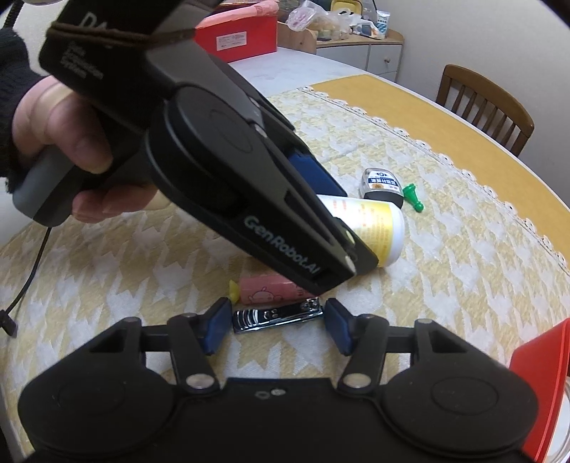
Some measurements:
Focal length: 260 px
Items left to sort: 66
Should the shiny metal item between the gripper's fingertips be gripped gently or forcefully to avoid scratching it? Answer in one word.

Gently

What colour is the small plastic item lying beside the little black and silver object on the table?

Bright green

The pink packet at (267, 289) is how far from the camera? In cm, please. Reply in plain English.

By my estimate, the pink packet at (267, 289) is 16.1 cm from the camera.

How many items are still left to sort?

66 items

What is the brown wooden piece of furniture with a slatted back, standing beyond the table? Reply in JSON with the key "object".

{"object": "chair"}

